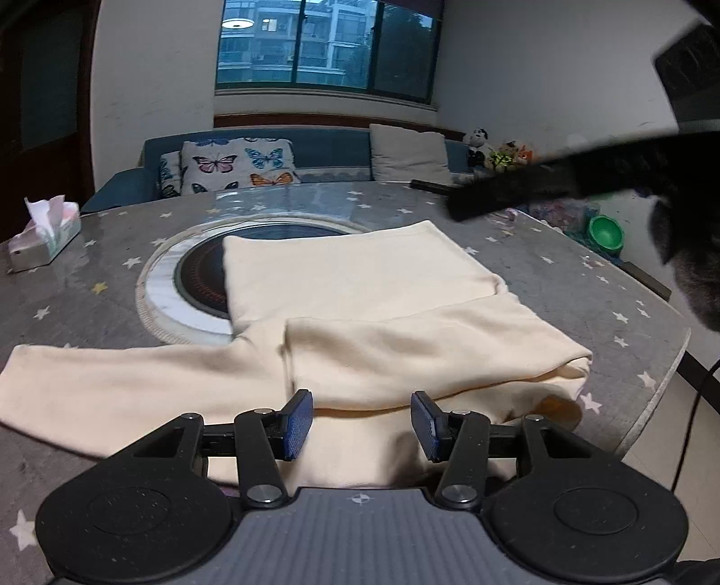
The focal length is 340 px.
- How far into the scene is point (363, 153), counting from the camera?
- 2004 millimetres
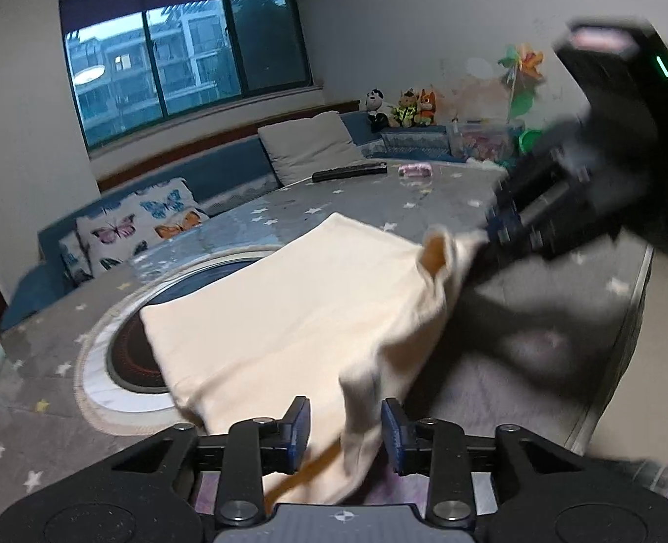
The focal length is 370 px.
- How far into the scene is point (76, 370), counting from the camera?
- 317 millimetres
